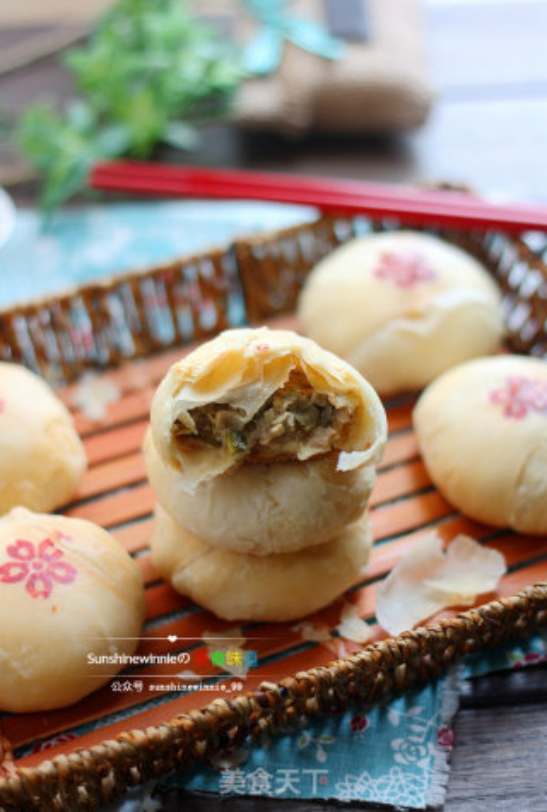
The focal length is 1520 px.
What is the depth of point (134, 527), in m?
0.460
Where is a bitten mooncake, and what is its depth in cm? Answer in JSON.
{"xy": [264, 407], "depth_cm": 38.4}
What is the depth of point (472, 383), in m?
0.457
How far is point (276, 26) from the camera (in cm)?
57.4
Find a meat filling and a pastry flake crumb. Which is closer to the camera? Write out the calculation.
Meat filling: pixel (269, 424), depth ≈ 38.5 cm
Pastry flake crumb: pixel (436, 580), depth ≈ 43.2 cm
Comparison: 38.5 < 43.2
Closer: meat filling
